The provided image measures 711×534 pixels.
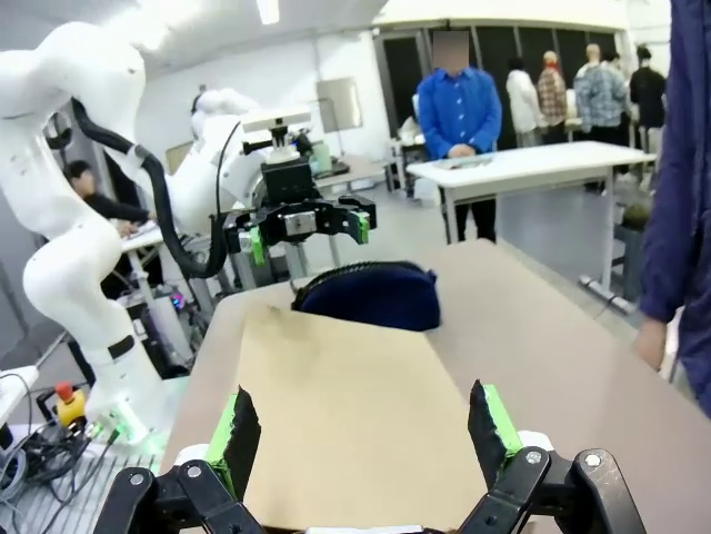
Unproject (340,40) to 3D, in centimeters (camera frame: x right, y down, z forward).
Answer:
(-22.0, -330.6, 503.8)

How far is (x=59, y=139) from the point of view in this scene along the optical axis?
1579 mm

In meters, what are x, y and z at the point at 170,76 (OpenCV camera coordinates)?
(-2.552, -2.742, 4.692)

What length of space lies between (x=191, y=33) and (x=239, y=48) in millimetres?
1278

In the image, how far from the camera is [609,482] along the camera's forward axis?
80 millimetres

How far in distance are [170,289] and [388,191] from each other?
365.3cm

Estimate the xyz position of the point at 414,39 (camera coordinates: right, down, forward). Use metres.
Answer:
(0.867, -3.482, 5.233)

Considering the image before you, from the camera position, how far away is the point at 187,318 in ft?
7.425

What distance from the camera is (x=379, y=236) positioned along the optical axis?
3623 mm

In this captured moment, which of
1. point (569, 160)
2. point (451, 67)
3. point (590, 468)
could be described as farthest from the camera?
point (451, 67)

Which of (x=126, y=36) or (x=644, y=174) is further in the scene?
(x=644, y=174)

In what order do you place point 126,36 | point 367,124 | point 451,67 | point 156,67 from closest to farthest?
point 451,67 → point 126,36 → point 156,67 → point 367,124

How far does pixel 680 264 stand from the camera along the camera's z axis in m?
0.397

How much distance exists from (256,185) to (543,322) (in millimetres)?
433

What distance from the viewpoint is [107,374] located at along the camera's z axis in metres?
0.597

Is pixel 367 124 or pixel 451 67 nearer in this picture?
pixel 451 67

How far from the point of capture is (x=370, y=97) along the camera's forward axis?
5395 millimetres

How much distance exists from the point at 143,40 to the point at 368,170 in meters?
3.068

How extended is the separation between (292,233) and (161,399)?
1.625ft

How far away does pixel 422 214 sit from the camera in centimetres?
408.6

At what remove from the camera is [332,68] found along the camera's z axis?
202.98 inches

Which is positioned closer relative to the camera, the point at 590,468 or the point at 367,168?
the point at 590,468

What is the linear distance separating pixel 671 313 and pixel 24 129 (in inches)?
39.24
